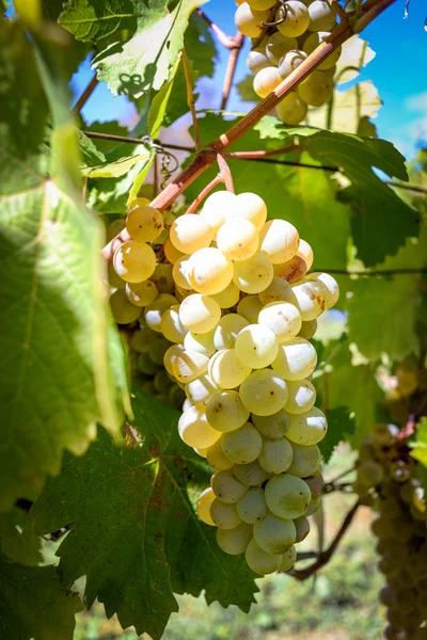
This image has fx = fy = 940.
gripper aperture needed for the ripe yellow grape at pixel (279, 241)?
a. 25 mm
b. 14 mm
b. 14 mm
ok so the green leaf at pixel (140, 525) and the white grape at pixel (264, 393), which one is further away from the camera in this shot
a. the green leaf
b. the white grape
a. the green leaf
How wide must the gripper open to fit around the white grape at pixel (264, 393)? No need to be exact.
15 mm
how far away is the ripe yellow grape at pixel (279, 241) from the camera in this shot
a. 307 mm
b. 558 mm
a. 307 mm
